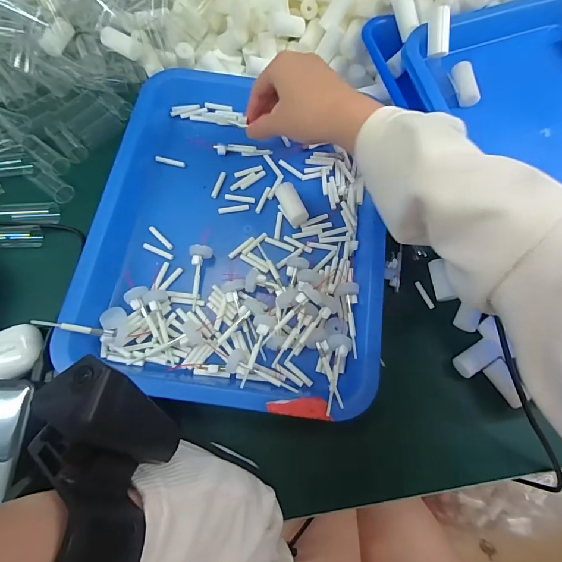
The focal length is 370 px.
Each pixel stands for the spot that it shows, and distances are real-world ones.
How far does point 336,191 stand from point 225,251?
5.14 inches

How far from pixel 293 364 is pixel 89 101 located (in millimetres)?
384

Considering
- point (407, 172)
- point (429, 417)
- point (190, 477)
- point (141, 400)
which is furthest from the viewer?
point (429, 417)

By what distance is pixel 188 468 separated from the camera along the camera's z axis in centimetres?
20.4

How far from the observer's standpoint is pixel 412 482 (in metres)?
0.34

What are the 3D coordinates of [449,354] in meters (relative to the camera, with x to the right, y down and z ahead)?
(0.165, 0.071, 0.350)

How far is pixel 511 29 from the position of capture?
397 mm

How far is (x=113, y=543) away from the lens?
14.4 cm

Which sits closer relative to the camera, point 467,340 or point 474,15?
point 467,340

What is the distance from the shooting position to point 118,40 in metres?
0.41

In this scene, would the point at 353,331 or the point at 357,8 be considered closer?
the point at 353,331

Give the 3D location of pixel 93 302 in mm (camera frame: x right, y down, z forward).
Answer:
(-161, 18, 324)

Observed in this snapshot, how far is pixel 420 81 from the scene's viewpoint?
34.9 centimetres

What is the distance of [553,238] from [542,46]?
34.4 centimetres

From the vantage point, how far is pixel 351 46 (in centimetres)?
40.4

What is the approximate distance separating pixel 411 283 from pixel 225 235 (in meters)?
0.20

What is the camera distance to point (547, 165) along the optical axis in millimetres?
386

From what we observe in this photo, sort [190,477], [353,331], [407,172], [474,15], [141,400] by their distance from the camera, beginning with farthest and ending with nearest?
[474,15] → [353,331] → [407,172] → [190,477] → [141,400]

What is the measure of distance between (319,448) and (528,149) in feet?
1.30

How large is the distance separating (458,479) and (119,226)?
393 mm

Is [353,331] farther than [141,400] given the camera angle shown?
Yes

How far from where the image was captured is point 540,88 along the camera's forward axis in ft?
1.30

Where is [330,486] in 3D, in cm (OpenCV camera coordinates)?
(4.7, 19.1, 34.2)
